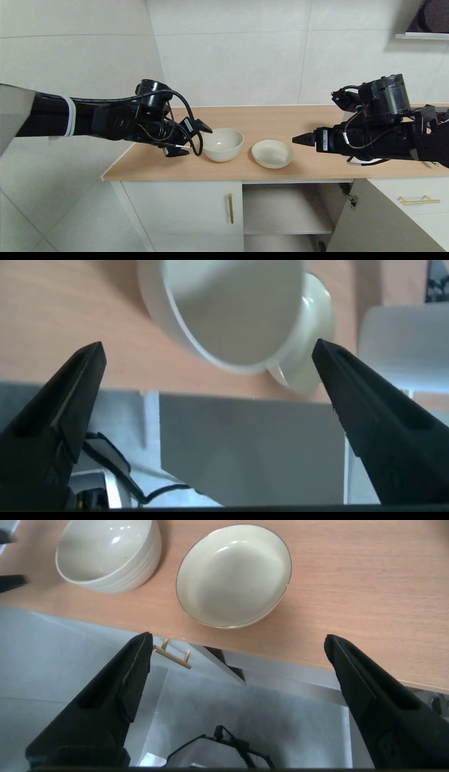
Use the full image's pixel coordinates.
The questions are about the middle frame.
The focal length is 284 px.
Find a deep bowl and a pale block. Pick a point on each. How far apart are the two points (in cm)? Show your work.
Deep bowl: pixel (234, 281), depth ~ 23.9 cm
Pale block: pixel (412, 333), depth ~ 43.0 cm
Gap across the image ~ 30.5 cm
Depth gap = 43.0 - 23.9 = 19.1 cm
Straight-line distance = sqrt(gap across the image**2 + depth gap**2) = sqrt(30.5**2 + 19.1**2) = 36.0 cm
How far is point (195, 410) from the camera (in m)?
0.851
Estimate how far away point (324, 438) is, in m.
0.559
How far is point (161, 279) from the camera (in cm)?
14.1
